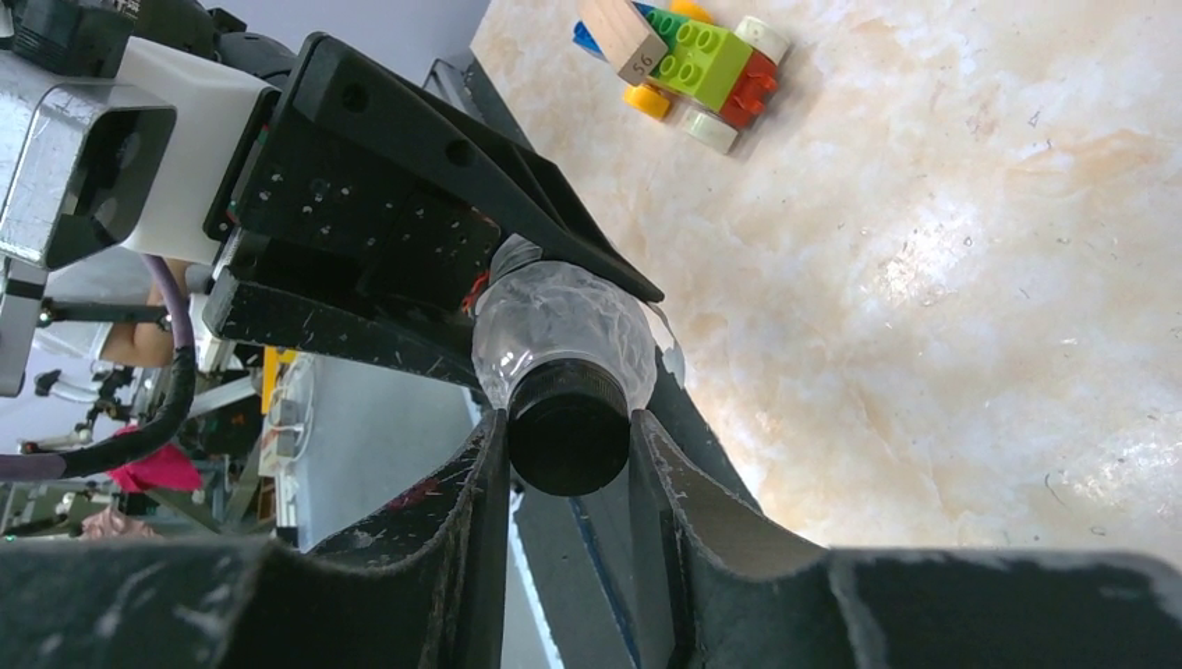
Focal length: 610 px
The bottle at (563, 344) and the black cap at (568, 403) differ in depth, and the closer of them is the black cap.
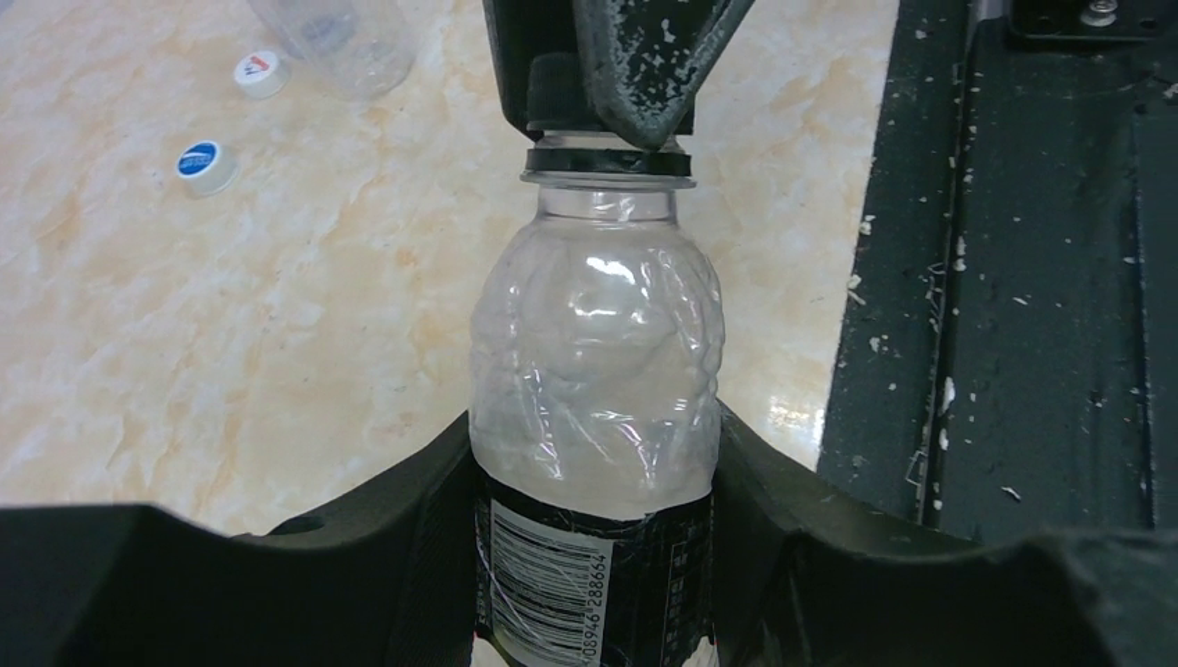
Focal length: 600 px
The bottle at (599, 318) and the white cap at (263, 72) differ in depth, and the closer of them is the bottle.
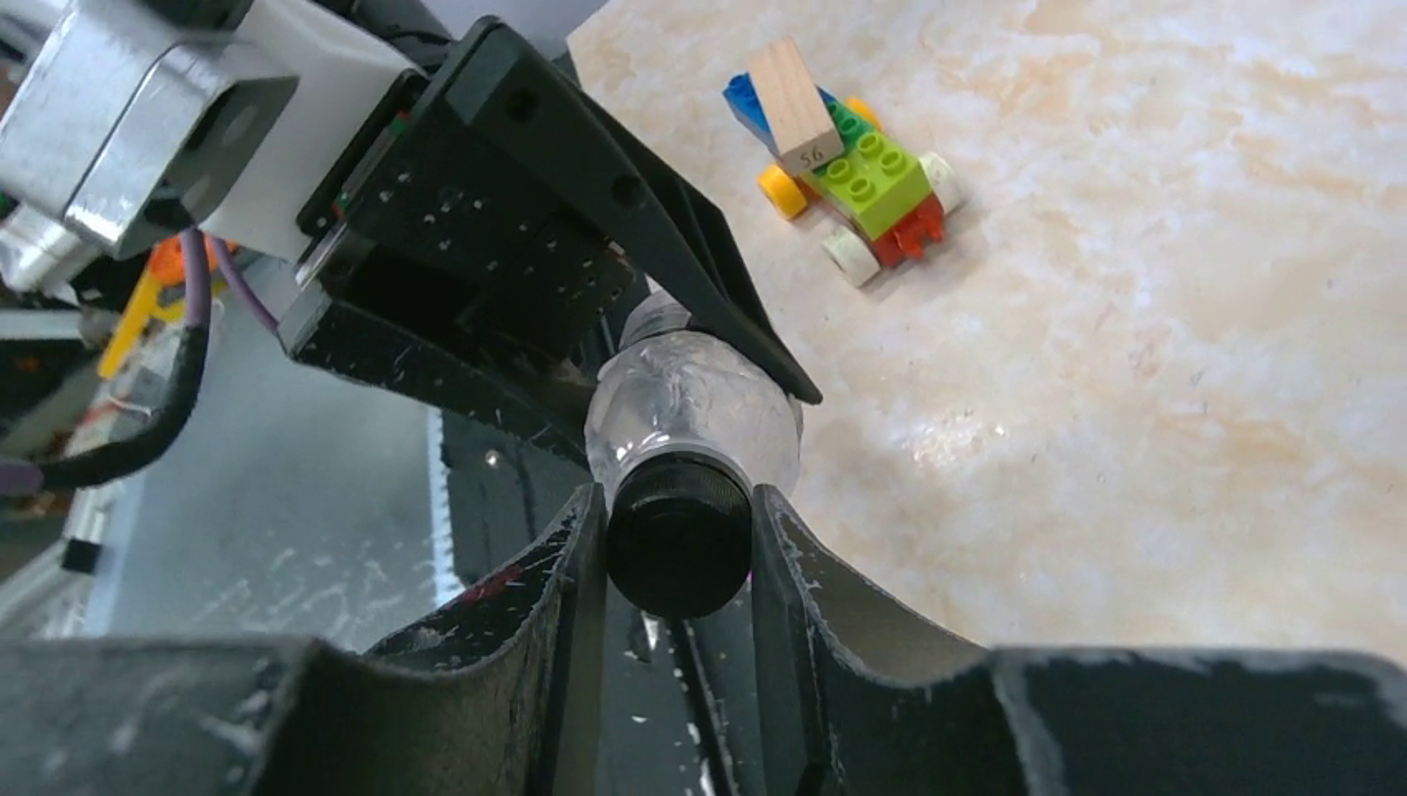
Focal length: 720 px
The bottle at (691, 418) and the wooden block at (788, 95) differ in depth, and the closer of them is the bottle.
